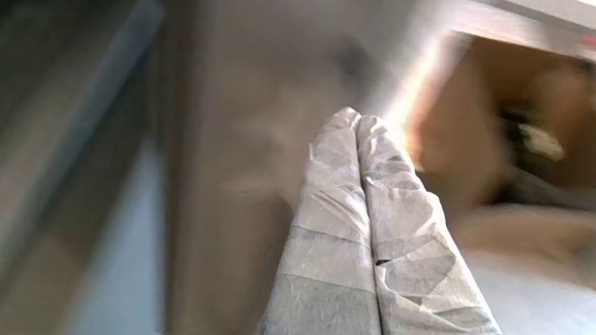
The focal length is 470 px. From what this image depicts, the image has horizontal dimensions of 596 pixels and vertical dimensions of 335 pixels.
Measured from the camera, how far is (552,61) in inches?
58.20

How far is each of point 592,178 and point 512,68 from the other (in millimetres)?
416

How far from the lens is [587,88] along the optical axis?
1386mm

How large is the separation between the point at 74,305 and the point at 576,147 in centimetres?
149.1

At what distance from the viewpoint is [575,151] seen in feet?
4.692

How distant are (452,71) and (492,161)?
329 mm

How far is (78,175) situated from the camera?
41.6cm

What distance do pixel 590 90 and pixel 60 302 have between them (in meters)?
1.503

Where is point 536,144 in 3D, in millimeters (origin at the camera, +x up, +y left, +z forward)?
(80, -811, 1574)

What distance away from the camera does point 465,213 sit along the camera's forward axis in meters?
1.270

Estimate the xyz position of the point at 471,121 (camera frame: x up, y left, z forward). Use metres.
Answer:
(0.124, -0.461, 1.239)

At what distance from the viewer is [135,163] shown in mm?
442

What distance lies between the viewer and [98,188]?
1.370 ft

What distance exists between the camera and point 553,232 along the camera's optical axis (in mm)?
1345

